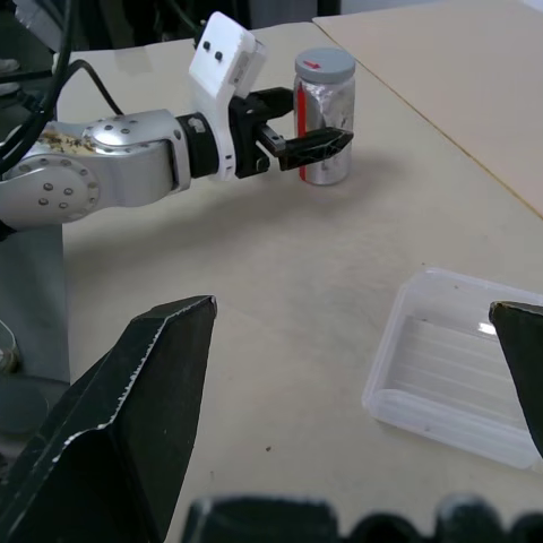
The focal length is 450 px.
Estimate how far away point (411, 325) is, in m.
0.300
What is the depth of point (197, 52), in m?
0.323
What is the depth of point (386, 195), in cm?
40.3
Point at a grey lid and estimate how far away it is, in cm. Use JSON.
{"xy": [326, 65], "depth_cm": 35.4}
